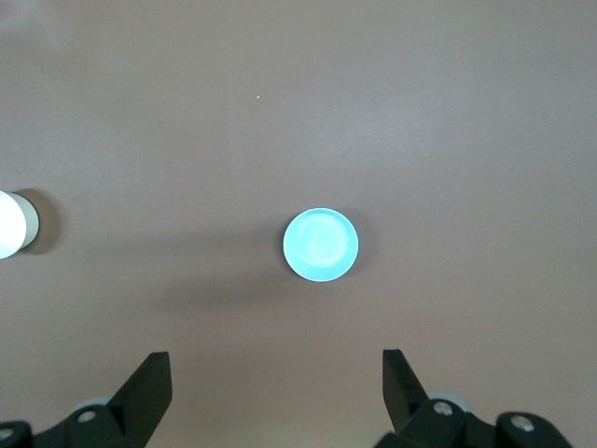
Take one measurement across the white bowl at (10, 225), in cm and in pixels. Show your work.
Actual size ≈ 9.2 cm
Edges: (20, 195), (20, 249)
Apparent size = 249 - 195 = 54 px
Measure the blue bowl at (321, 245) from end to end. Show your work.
Actual size ≈ 12.5 cm
Edges: (283, 245), (358, 245)
Apparent size = 358 - 283 = 75 px
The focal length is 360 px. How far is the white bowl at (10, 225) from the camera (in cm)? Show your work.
Distance = focal length × actual size / apparent size = 360 × 9.2 / 54 = 61.3 cm
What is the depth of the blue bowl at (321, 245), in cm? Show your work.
Distance = focal length × actual size / apparent size = 360 × 12.5 / 75 = 60.0 cm
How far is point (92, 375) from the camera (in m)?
0.69
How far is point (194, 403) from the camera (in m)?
0.68
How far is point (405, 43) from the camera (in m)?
0.57
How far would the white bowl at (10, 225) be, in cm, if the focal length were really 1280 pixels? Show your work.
Distance = focal length × actual size / apparent size = 1280 × 9.2 / 54 = 218.1 cm
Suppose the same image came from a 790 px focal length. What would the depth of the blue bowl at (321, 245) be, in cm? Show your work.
Distance = focal length × actual size / apparent size = 790 × 12.5 / 75 = 131.7 cm
